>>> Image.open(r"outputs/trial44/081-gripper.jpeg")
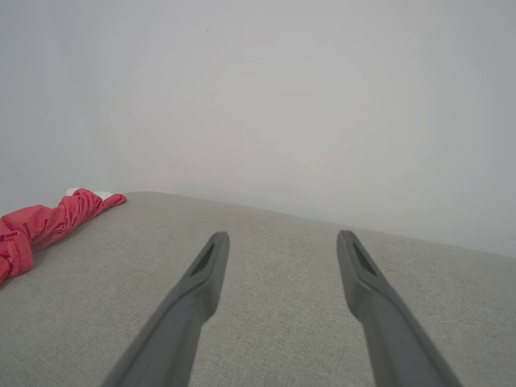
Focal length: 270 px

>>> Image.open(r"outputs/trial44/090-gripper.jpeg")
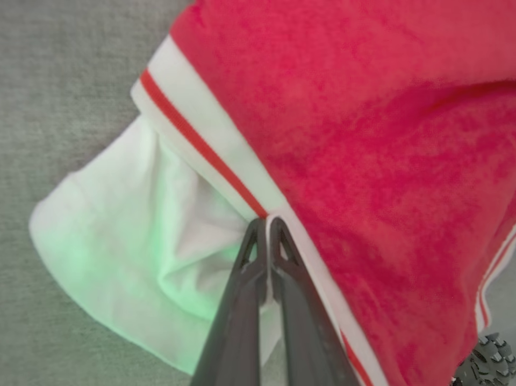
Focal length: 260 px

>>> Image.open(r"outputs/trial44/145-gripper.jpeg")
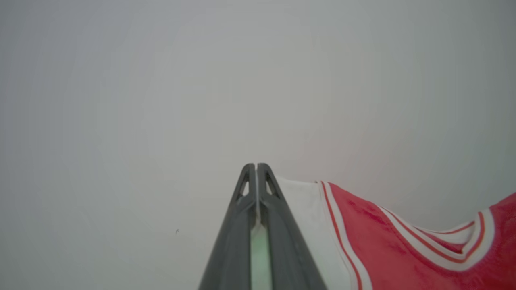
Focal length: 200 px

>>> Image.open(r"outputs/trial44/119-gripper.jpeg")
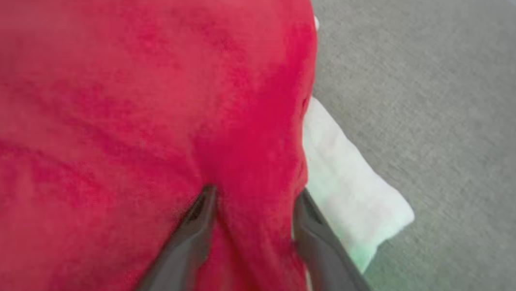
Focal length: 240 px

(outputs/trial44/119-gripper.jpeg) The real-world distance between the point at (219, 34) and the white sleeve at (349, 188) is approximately 10.3 cm.
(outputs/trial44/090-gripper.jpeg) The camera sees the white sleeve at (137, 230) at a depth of 9.1 cm.
